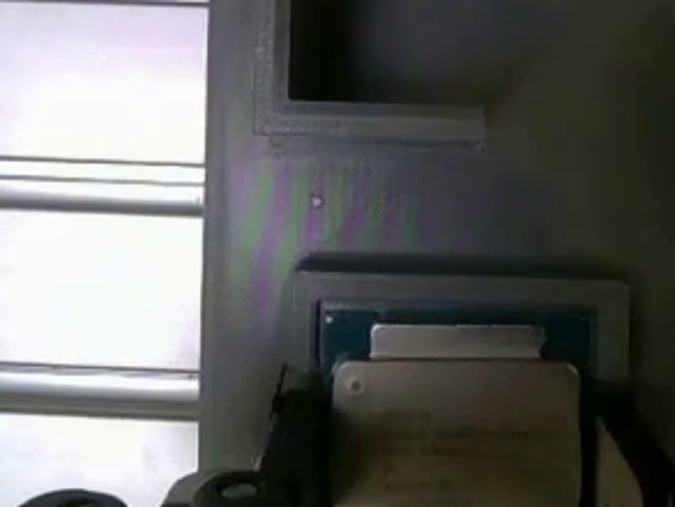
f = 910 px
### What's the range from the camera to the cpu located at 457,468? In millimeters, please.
160

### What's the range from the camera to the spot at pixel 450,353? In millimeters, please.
160

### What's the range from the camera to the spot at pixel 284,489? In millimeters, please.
120

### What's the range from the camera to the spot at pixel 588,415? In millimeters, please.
159

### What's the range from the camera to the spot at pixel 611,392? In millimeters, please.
162

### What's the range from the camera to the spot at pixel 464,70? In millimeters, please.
161

